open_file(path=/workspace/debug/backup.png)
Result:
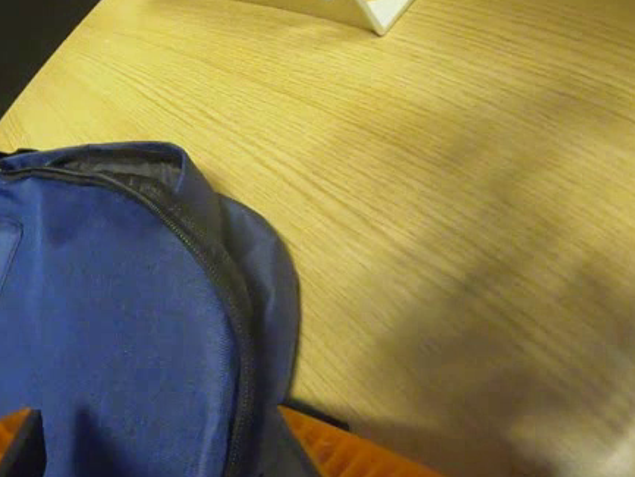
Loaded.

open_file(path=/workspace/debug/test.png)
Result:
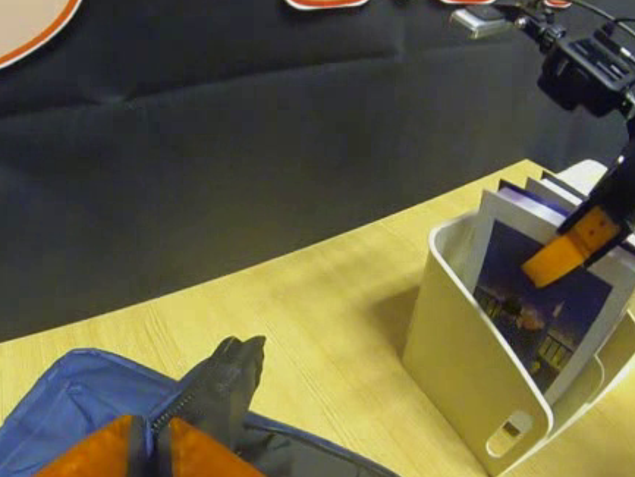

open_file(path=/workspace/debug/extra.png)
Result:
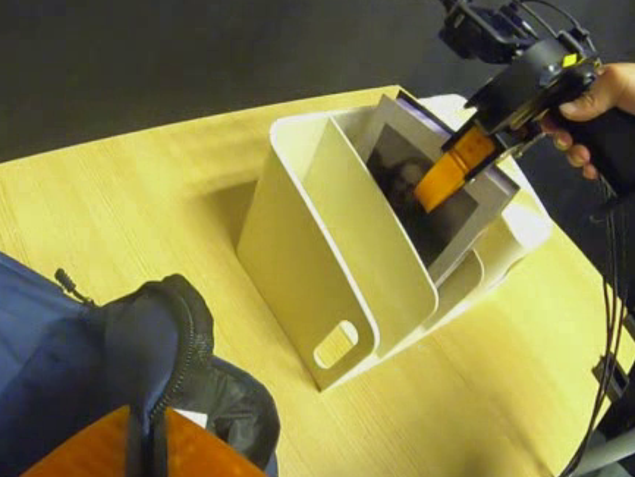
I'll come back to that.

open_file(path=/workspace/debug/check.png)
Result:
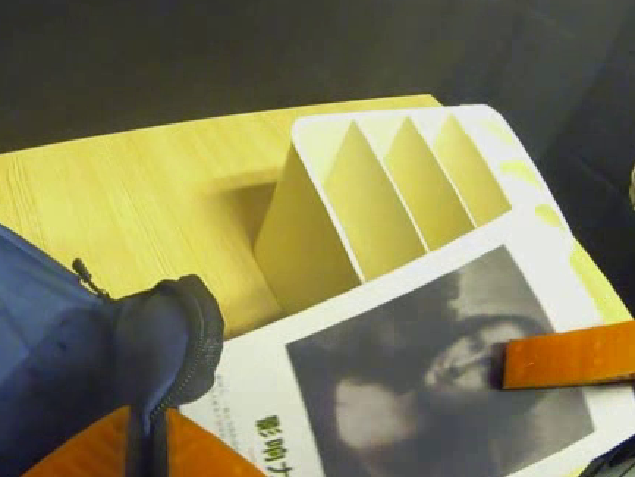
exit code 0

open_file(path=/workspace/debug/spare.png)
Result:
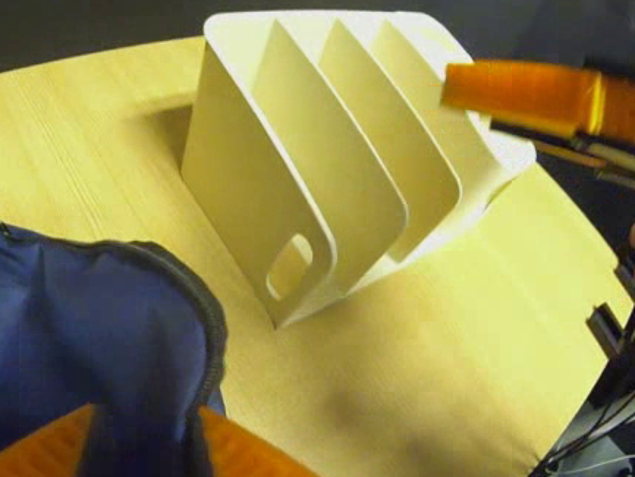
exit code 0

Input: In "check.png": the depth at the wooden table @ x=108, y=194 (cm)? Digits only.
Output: 53.8
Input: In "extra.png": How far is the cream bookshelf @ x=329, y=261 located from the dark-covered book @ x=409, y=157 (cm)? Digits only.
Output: 14.7
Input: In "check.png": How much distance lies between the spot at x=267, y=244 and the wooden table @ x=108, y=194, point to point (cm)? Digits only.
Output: 21.4
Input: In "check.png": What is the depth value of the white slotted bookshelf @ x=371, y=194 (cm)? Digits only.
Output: 48.9
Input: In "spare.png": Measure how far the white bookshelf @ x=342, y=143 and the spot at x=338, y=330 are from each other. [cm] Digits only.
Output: 20.2
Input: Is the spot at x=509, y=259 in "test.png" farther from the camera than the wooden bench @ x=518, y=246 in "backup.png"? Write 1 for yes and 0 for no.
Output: 1
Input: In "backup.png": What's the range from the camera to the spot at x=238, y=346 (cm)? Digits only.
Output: 15.0
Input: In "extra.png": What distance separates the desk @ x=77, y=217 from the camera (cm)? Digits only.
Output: 50.8
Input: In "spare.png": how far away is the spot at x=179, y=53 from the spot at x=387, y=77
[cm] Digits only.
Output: 34.7
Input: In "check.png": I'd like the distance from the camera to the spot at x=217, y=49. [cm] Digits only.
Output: 55.1
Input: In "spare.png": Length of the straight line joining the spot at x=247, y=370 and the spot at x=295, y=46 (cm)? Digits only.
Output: 32.9
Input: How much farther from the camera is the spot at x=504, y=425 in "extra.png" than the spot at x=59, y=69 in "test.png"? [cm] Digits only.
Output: 21.6
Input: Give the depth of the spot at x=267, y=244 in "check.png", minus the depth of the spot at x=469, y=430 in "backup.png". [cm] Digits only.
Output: 38.5
